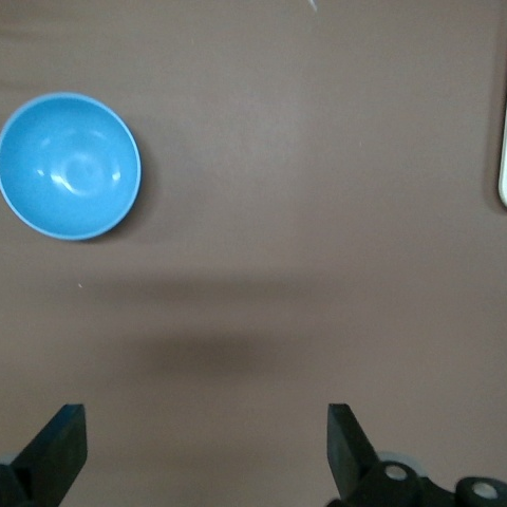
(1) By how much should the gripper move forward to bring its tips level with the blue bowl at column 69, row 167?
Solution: 26.8 cm
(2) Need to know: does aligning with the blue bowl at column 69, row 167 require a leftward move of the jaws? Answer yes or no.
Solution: yes
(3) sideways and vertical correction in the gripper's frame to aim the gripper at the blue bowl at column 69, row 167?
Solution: left 16.0 cm, then up 13.3 cm
